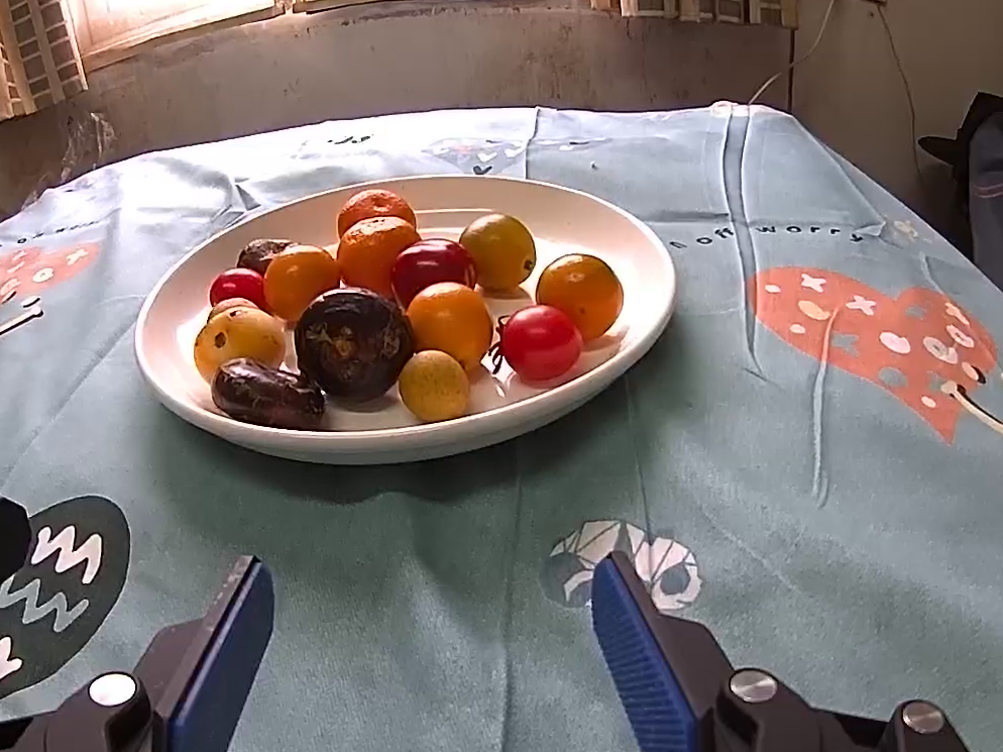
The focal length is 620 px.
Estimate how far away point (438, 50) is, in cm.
98.3
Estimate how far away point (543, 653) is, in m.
0.16
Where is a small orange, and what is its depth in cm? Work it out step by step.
Location: (374, 202)
Endpoints: (338, 215), (410, 205)
Size in pixels = √((410 - 338)² + (215 - 205)²) = 73 px
True size ≈ 4.1 cm
Depth = focal length × true size / size in pixels = 620 × 4.1 / 73 = 34.8 cm
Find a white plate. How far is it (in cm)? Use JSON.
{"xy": [565, 220], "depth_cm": 34.1}
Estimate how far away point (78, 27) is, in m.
1.00
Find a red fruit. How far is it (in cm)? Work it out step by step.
Location: (431, 260)
Endpoints: (391, 280), (470, 256)
Size in pixels = √((470 - 391)² + (280 - 256)²) = 83 px
True size ≈ 3.7 cm
Depth = focal length × true size / size in pixels = 620 × 3.7 / 83 = 27.6 cm
